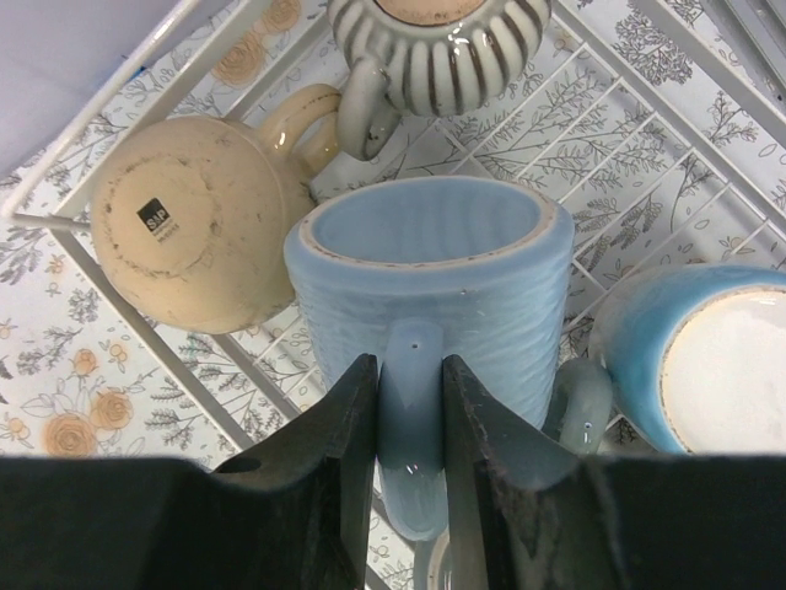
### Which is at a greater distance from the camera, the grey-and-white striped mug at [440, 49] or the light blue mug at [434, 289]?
grey-and-white striped mug

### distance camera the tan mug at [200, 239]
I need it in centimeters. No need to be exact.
21

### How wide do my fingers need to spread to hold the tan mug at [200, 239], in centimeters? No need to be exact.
9

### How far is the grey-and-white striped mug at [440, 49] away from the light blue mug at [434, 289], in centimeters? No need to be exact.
12

